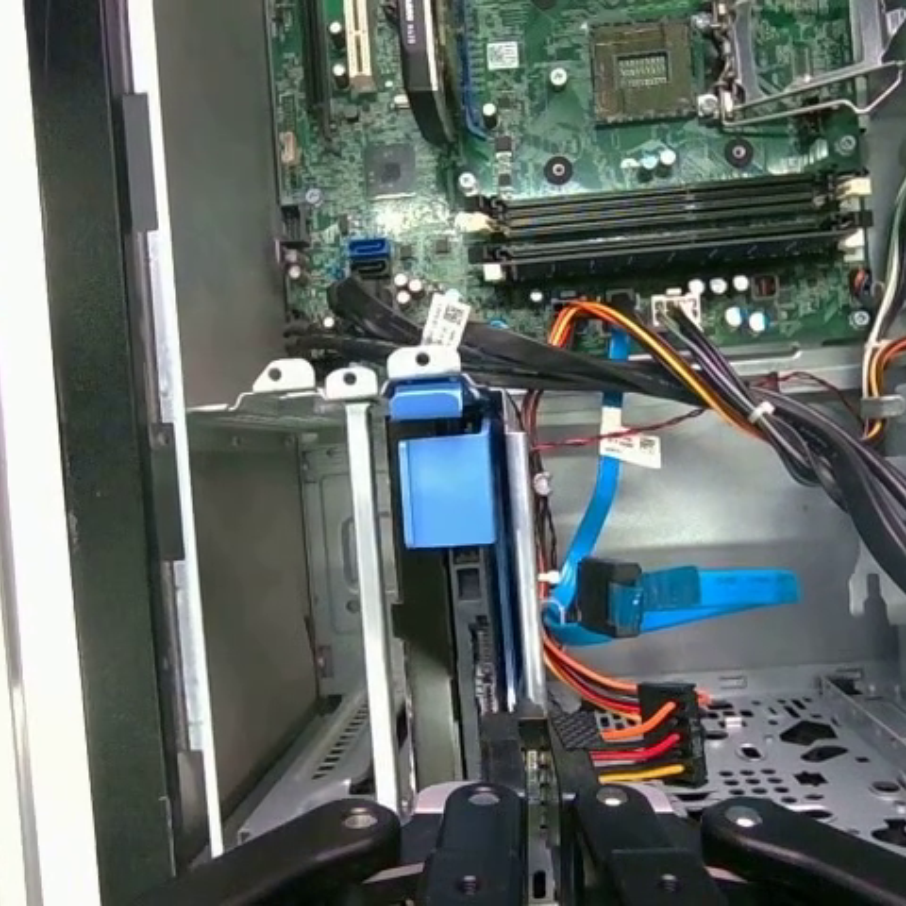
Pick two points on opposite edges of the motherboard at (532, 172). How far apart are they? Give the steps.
Physical size ≈ 24.0 cm
Edge pixels: (280, 172), (861, 172)
Apparent size = 861 - 280 = 581 px
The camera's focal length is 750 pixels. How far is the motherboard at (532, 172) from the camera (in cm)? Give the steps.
Distance = focal length × physical size / apparent size = 750 × 24.0 / 581 = 31.0 cm
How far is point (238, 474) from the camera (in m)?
0.262
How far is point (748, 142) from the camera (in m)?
0.308
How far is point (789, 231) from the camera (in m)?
0.303
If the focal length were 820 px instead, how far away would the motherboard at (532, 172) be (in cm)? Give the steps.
Distance = focal length × physical size / apparent size = 820 × 24.0 / 581 = 33.9 cm
